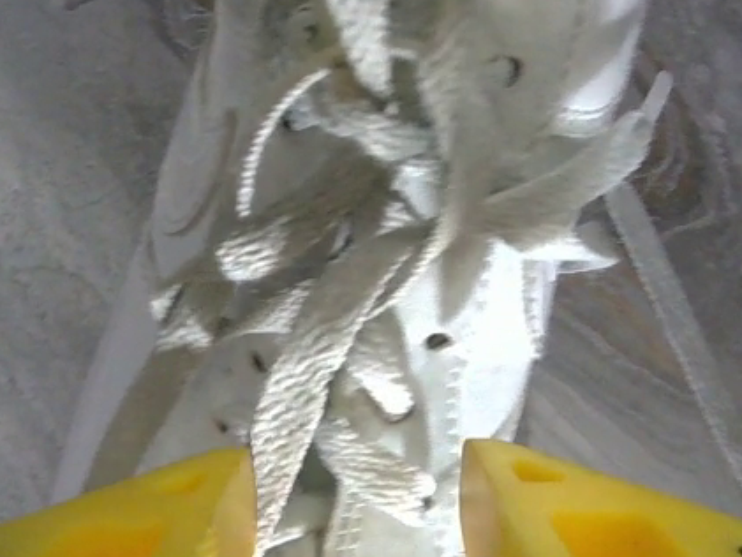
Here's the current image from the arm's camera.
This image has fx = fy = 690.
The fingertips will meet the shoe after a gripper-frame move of 4mm to the right, 48mm up and 3mm forward.
